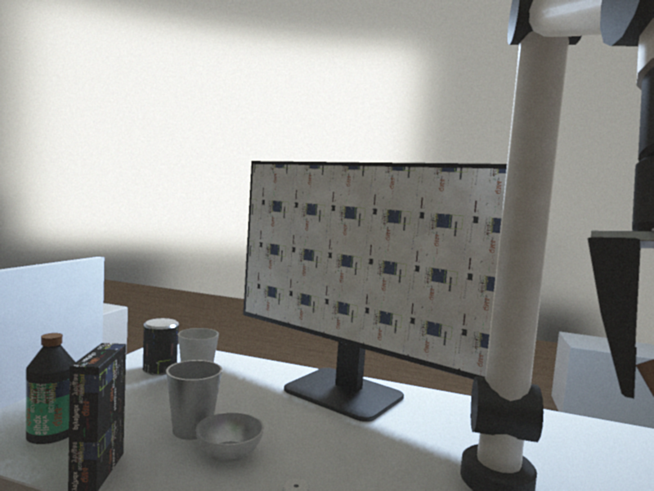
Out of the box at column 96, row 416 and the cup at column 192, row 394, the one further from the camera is the cup.
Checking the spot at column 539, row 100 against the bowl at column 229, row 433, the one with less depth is the spot at column 539, row 100.
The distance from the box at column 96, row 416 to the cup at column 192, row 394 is 167 mm.
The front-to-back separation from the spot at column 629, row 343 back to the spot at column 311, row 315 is 767 mm.
